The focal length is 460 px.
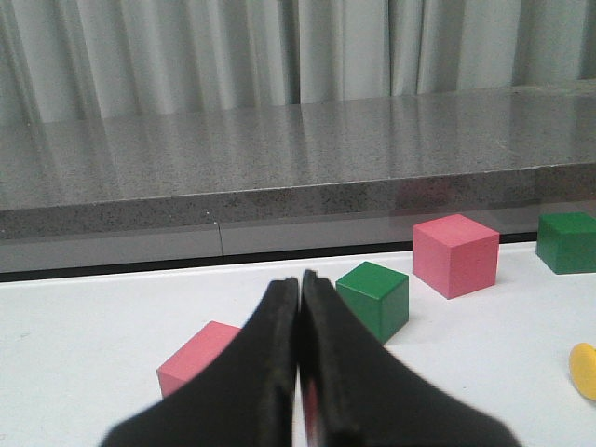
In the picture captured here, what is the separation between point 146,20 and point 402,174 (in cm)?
76.9

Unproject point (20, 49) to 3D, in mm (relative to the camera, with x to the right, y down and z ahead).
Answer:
(-643, -353, 1061)

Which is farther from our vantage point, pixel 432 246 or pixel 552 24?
pixel 552 24

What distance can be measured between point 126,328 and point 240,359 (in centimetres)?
41.9

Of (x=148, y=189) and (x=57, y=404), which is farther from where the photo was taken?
(x=148, y=189)

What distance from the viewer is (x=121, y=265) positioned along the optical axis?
0.558 m

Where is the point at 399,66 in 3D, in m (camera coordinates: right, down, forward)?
(0.236, -0.321, 1.081)

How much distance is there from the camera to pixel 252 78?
3.677ft

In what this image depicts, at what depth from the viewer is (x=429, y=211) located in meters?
0.536

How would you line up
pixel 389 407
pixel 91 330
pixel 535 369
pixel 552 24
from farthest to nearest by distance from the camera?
pixel 552 24 → pixel 91 330 → pixel 535 369 → pixel 389 407

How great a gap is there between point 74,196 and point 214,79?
630 millimetres

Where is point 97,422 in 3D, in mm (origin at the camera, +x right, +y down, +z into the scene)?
(-151, 164, 345)

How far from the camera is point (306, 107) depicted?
1046mm

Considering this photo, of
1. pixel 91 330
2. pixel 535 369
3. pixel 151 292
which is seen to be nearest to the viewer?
pixel 535 369

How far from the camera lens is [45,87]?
1.071 meters

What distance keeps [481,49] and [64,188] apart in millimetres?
959

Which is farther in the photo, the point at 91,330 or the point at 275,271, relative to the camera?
the point at 275,271

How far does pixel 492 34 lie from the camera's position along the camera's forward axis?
42.39 inches

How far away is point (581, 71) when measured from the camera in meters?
1.103

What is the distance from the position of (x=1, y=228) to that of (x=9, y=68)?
2.390ft

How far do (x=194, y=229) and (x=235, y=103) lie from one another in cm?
62.8

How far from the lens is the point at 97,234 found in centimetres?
53.9

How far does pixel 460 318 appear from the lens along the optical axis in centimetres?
42.6
